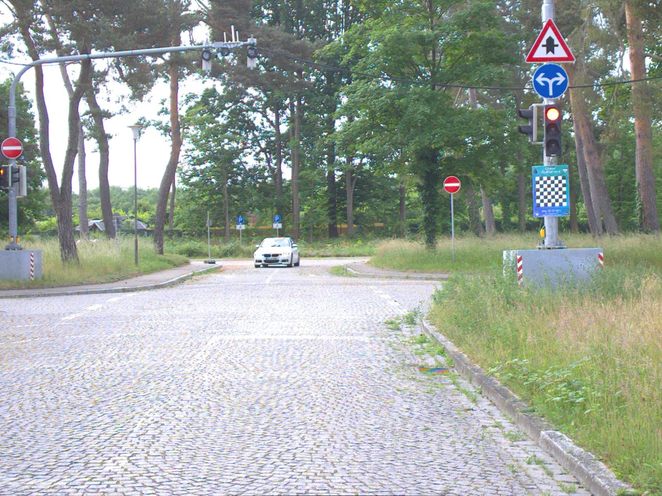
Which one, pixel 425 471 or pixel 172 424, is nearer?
pixel 425 471

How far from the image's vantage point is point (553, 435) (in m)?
10.6

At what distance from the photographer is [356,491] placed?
841 cm

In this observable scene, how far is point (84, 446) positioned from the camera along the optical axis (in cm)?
1009

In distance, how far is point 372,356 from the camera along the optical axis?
17.3 meters

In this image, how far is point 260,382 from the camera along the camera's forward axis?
14130mm

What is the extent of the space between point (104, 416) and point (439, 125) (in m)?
40.6

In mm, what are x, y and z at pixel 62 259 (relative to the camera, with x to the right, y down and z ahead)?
(-9031, 383, 47624)

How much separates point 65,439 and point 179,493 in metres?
2.50

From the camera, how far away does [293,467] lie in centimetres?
923

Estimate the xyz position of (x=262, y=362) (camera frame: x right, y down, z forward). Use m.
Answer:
(-0.78, 1.31, 16.22)

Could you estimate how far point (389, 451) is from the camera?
999 centimetres

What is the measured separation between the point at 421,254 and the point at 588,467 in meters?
45.0

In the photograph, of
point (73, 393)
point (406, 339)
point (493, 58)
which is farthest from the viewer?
point (493, 58)

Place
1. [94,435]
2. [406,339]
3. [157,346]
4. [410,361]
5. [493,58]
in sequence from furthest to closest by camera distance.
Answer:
[493,58]
[406,339]
[157,346]
[410,361]
[94,435]

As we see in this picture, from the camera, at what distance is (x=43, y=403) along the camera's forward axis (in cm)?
1279

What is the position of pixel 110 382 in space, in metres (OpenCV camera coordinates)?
(-2.23, 1.35, 14.34)

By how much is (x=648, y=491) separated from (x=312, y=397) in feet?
17.3

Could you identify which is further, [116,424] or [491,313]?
[491,313]

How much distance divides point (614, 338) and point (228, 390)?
12.1 ft

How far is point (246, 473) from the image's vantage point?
29.5 ft

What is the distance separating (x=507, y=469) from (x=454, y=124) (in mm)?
41942
